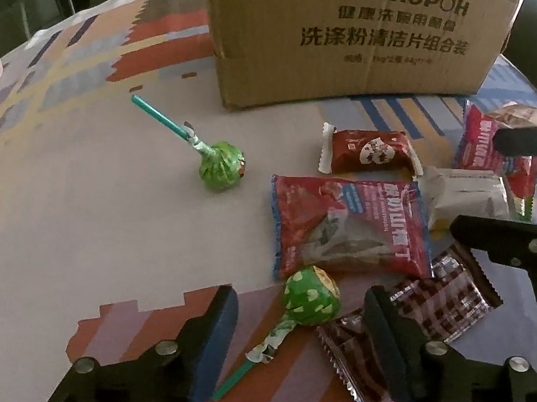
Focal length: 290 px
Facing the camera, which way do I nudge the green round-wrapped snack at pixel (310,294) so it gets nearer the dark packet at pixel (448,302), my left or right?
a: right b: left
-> b
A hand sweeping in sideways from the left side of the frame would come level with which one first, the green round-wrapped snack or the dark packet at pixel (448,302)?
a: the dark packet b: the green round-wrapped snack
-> b
